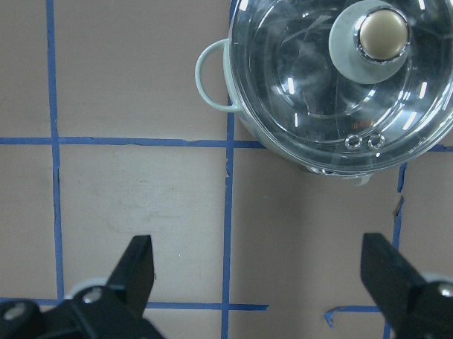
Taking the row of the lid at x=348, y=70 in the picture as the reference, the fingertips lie below it.
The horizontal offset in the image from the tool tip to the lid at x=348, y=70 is 8.4 centimeters to the right.
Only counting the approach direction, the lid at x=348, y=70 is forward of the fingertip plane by 15.8 centimeters.
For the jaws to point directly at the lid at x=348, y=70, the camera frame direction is up.
